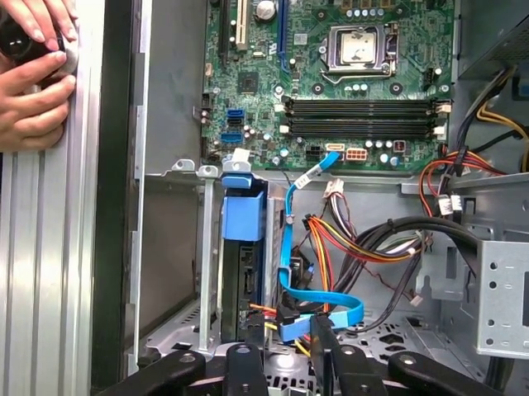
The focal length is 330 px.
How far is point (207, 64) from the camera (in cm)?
35.3
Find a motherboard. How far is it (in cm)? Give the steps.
Position in the image: (309, 78)
Endpoints: (204, 81), (451, 87)
Apparent span = sqrt((451 - 204)^2 + (87 - 81)^2) = 247 px
Actual span: about 25.0 cm
Distance = focal length * actual span / apparent span = 330 * 25.0 / 247 = 33.4 cm
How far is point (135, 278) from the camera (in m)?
0.202
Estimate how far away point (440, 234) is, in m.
0.275
